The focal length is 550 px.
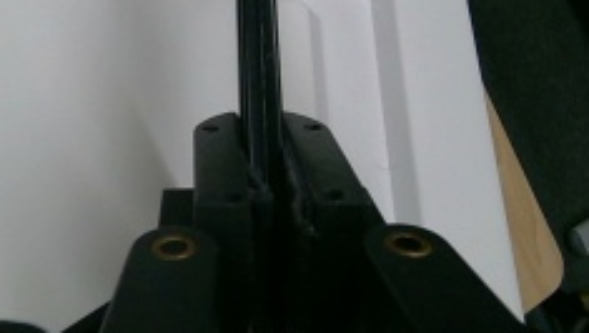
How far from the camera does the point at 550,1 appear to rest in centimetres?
154.8

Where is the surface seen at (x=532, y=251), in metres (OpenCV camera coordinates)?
(0.184, 0.066, 0.469)

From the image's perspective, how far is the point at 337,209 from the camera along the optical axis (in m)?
0.08

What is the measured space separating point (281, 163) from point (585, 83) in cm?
166.0

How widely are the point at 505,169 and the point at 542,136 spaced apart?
1068 millimetres

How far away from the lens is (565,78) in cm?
152.2

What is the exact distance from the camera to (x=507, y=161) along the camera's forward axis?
1.548 ft

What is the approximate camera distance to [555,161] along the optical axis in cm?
144.7

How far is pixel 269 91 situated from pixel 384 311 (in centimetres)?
5.2

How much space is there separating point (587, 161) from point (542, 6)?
420 millimetres

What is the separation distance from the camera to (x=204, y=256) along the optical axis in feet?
0.23

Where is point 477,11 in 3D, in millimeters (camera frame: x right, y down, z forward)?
(447, -388, 1405)

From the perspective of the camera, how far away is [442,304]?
66 mm

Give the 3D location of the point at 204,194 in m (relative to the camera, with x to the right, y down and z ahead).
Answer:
(-0.014, 0.004, 0.082)

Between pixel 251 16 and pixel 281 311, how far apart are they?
61mm

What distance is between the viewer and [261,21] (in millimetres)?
114

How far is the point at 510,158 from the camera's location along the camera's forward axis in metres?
0.47

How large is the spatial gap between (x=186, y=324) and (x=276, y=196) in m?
0.04
